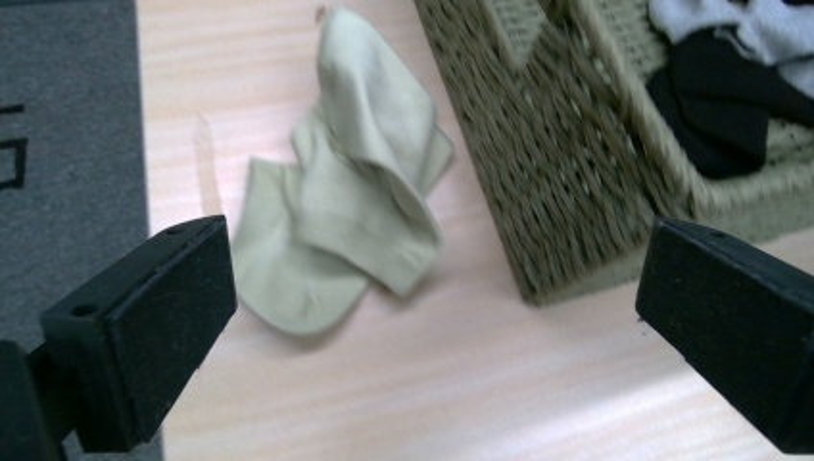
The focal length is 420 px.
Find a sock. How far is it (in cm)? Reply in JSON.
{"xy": [356, 210], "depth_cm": 22.2}
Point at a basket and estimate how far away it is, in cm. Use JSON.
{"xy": [536, 164], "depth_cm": 17.9}
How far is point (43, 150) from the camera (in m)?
0.892
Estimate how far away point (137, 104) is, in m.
0.952
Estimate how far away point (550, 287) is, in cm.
19.0
